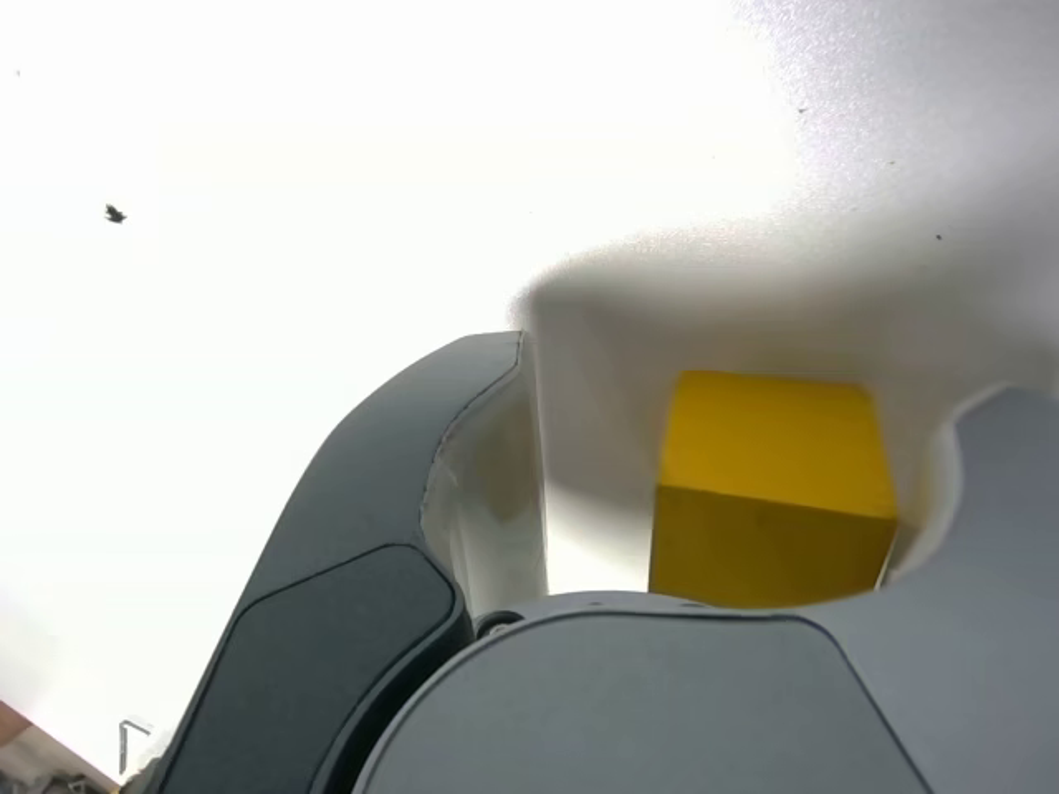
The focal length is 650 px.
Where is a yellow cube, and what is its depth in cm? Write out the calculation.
Location: (770, 498)
Opposite edges: (657, 484), (896, 504)
Size in pixels = √((896 - 657)² + (504 - 484)²) = 240 px
Actual size ≈ 4.0 cm
Distance = focal length · actual size / size in pixels = 650 · 4.0 / 240 = 10.8 cm
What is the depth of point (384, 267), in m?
0.16
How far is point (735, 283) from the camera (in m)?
0.13
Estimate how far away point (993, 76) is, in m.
0.10
